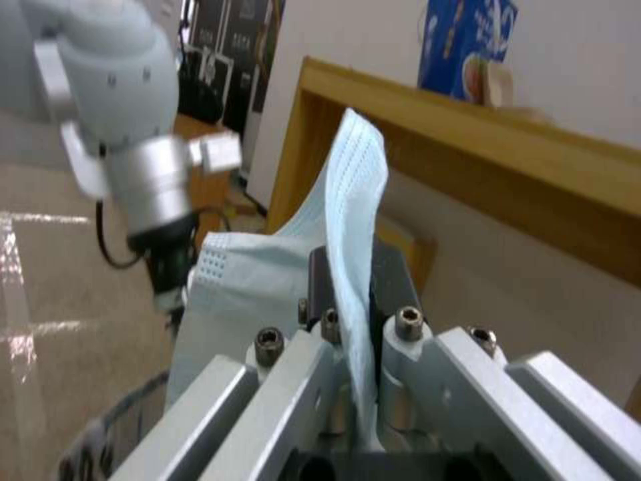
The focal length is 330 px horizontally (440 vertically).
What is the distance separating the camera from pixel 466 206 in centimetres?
148.7

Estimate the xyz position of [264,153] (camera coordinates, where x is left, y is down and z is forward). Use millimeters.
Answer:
(435, -503, 2509)

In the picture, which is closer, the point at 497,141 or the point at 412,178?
the point at 497,141

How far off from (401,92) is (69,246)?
132.9cm

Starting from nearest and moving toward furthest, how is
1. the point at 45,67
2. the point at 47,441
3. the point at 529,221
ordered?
the point at 45,67 < the point at 47,441 < the point at 529,221

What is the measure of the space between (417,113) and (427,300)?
744mm

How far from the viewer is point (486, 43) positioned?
106.5cm

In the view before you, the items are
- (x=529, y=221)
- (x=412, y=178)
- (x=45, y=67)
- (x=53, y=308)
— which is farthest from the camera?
(x=412, y=178)

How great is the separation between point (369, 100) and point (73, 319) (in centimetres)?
111.6

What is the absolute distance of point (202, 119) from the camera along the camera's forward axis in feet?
5.011

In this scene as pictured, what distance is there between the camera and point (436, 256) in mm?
1573

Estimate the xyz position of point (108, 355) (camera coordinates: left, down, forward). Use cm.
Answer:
(58.9, 23.9, 89.4)

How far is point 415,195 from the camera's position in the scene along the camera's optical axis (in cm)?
165.1

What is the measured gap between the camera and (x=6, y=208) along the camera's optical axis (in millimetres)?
1316

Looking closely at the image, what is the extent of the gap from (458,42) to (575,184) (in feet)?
1.532

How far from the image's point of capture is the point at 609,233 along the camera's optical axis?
1.072m

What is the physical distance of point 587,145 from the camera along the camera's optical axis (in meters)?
0.791

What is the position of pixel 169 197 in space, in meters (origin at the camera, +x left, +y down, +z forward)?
(0.152, -0.032, 0.327)

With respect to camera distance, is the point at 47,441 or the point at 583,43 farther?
the point at 583,43

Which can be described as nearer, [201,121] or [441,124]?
[441,124]

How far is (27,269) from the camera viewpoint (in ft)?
3.463

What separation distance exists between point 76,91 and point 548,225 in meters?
1.389

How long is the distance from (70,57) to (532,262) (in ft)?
4.909
